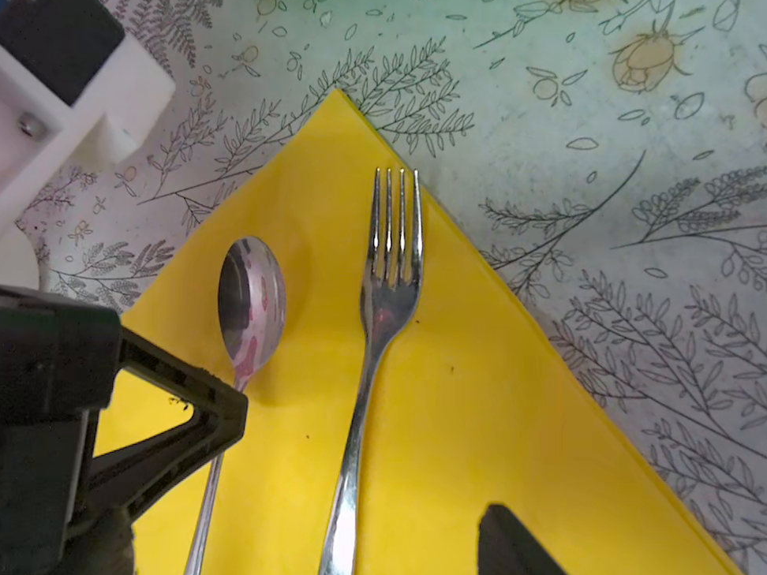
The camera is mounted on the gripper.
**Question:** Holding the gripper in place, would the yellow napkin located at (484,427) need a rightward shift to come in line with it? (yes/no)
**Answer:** No.

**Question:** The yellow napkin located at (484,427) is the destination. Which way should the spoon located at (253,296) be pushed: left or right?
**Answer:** Right.

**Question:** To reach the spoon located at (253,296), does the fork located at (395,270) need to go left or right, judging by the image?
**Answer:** Left.

